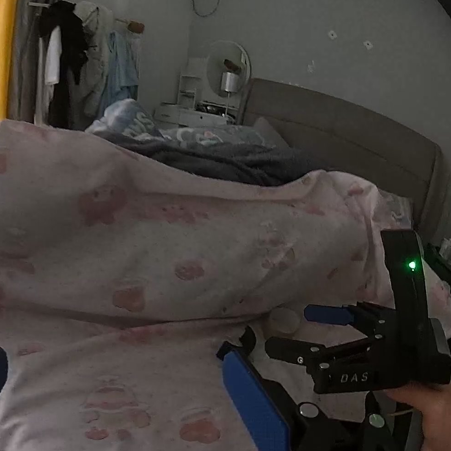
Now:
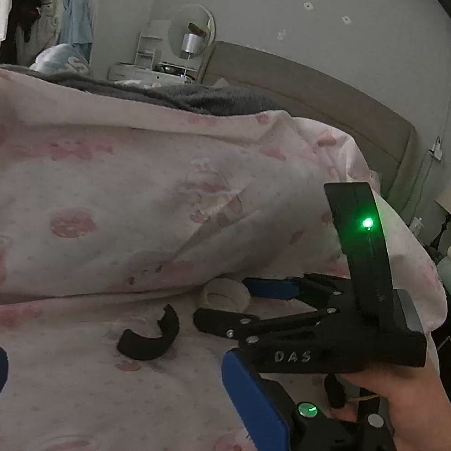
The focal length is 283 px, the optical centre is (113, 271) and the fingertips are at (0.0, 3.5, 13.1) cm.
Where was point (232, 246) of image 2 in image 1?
[288, 283]
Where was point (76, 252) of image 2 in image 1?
[191, 290]
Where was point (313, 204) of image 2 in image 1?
[344, 248]
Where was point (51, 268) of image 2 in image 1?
[174, 301]
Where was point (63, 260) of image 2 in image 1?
[183, 295]
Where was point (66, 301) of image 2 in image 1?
[181, 324]
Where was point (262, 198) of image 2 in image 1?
[308, 247]
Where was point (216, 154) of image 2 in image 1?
[276, 216]
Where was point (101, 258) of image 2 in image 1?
[206, 294]
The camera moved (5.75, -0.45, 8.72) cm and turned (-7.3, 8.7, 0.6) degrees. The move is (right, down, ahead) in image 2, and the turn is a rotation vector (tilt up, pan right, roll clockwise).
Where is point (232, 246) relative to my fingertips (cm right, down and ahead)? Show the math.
In image 1: (288, 283)
Lens distortion: too large to triangulate
Depth ~ 20.8 cm
Right of the camera ~ 9.4 cm
Down from the camera ~ -2.0 cm
From the fingertips = (right, down, depth) - fingertips = (9.4, -2.0, 20.8) - (0.0, 3.5, 13.1) = (9.4, -5.5, 7.7) cm
Is that point where the fingertips would close? no
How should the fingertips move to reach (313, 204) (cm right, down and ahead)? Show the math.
In image 1: (344, 248)
Lens distortion: too large to triangulate
Depth ~ 22.3 cm
Right of the camera ~ 19.8 cm
Down from the camera ~ -6.6 cm
From the fingertips = (right, down, depth) - fingertips = (19.8, -6.6, 22.3) - (0.0, 3.5, 13.1) = (19.8, -10.1, 9.2) cm
Is that point where the fingertips would close? no
